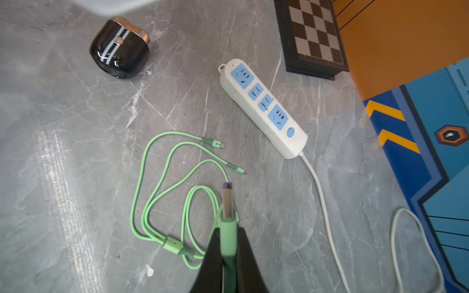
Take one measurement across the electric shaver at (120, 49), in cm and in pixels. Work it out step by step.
True span: about 6.9 cm
Opposite edges: (107, 72), (135, 26)
Span in pixels = sqrt((135 - 107)^2 + (72 - 26)^2) = 54 px
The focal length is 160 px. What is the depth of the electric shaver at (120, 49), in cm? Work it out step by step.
Distance from the camera = focal length * true span / span in pixels = 160 * 6.9 / 54 = 20.4 cm
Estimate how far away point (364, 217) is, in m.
0.359
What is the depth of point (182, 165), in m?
0.238
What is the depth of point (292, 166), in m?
0.313
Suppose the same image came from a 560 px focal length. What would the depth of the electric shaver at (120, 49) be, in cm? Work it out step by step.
Distance from the camera = focal length * true span / span in pixels = 560 * 6.9 / 54 = 71.6 cm
